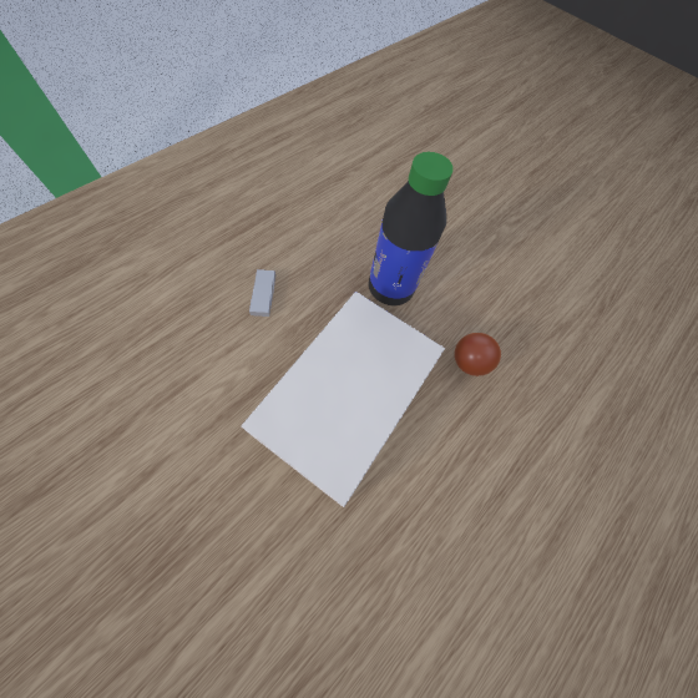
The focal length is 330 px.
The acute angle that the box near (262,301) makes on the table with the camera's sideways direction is 88°.
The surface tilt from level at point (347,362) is 0°.
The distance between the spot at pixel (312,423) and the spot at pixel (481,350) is 17 cm.
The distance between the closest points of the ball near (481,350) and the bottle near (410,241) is 7 cm.
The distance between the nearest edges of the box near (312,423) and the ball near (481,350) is 2 cm.
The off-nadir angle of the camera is 24°.
